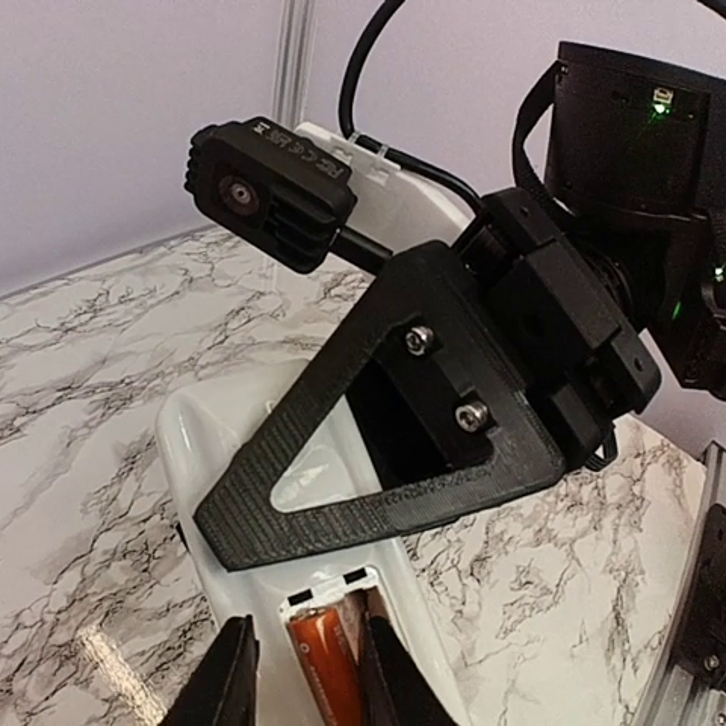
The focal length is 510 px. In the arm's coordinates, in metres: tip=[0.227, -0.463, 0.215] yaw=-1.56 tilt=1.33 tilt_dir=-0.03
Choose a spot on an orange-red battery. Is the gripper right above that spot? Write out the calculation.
Orange-red battery: at (316, 634)
Going straight down, the gripper lands at: (301, 651)
Gap right in the image ≈ 0.003 m
Gap up in the image ≈ 0.003 m
Image right, in the arm's axes = (cos(yaw), sin(yaw)) = (cos(-1.56), sin(-1.56)) = (0.011, -1.000)
Image up, in the arm's axes = (-sin(yaw), cos(yaw)) = (1.000, 0.011)
Move = gap right × image right + gap up × image up = 0.003 × (0.011, -1.000) + 0.003 × (1.000, 0.011) = (0.003, -0.003) m
New position = tip + move = (0.227, -0.463) + (0.003, -0.003) = (0.230, -0.466) m
Distance to move = √(0.003² + (-0.003)²) = 0.004 m
Lined up (within 0.02 m)? 0.004 < 0.02, so yes
